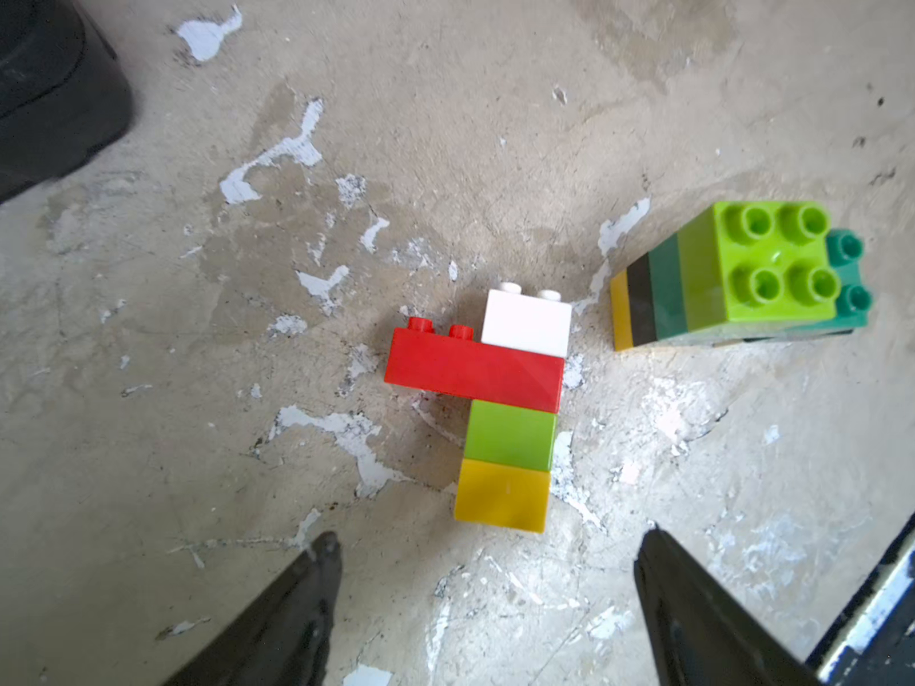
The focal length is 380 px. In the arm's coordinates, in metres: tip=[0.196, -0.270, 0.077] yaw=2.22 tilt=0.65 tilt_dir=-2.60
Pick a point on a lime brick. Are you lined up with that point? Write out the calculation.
Lime brick: pixel (512, 434)
Going straight down, the gripper lands at: (490, 513)
Error right in the picture: about 0.008 m
Error up in the picture: about 0.024 m
Picture right, in the arm's axes = (cos(yaw), sin(yaw)) = (cos(2.22), sin(2.22)) = (-0.605, 0.797)
Picture up, in the arm's axes = (-sin(yaw), cos(yaw)) = (-0.797, -0.605)
Move = error right * picture right + error up * picture up = 0.008 * (-0.605, 0.797) + 0.024 * (-0.797, -0.605) = (-0.024, -0.008) m
Goal = tip + move = (0.196, -0.270) + (-0.024, -0.008) = (0.172, -0.278) m
Length of the move = sqrt((-0.024)^2 + (-0.008)^2) = 0.025 m
Lined up (within 0.02 m)? 0.025 >= 0.02, so no
